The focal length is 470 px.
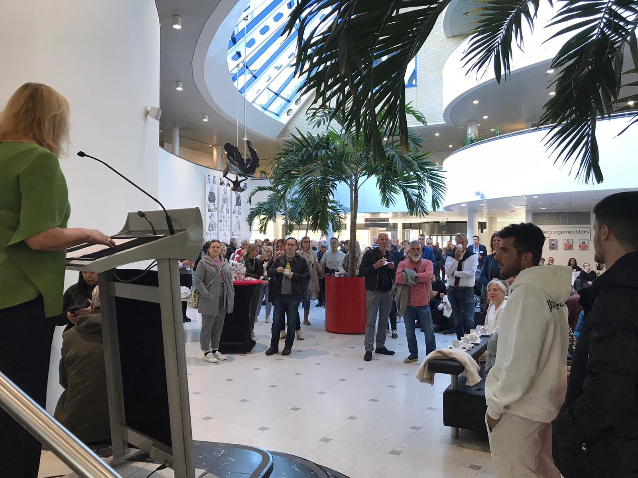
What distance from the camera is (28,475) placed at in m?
1.83

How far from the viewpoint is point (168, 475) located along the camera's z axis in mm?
2660

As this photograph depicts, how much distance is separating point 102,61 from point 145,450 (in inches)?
140

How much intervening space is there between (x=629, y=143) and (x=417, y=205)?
650cm

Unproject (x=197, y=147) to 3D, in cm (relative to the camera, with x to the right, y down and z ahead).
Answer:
(-677, -506, 2634)

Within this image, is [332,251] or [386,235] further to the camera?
[332,251]

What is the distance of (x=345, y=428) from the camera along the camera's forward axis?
13.0 ft

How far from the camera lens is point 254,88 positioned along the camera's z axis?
64.0 ft

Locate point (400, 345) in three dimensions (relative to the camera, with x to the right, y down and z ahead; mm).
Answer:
(1266, 1656, 7363)

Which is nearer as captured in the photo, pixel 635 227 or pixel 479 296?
pixel 635 227

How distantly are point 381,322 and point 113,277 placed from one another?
493 centimetres

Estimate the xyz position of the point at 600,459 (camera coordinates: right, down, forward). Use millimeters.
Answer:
(923, 723, 1553)

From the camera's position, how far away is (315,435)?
3.80 m

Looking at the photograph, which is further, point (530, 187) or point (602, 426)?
point (530, 187)

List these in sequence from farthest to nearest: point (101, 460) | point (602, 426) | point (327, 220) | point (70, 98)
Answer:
1. point (327, 220)
2. point (70, 98)
3. point (602, 426)
4. point (101, 460)

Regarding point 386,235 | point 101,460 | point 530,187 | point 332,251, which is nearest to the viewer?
point 101,460

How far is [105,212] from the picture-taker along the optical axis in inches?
176

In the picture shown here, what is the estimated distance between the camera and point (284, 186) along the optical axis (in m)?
8.37

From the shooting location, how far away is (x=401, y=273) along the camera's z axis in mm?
6391

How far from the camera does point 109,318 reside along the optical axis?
2.35m

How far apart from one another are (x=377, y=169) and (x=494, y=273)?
8.07 ft

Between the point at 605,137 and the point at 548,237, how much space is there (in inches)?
205

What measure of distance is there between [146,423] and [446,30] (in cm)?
2121
